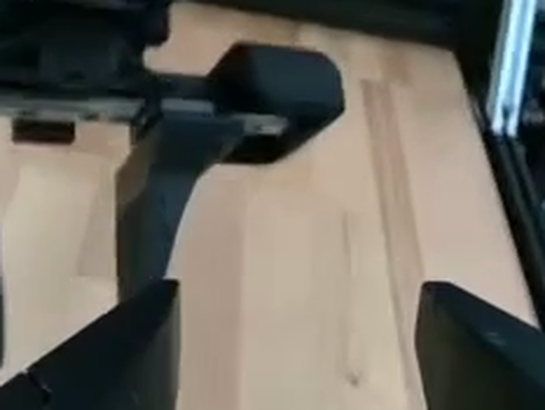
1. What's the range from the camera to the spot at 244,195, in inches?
20.2 in
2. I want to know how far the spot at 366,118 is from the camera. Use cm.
60.4 cm
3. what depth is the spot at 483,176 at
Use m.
0.586 m
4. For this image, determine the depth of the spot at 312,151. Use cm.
56.1 cm
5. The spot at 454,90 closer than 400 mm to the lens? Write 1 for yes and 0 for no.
0
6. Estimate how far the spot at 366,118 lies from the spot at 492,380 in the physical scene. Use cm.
53.0 cm
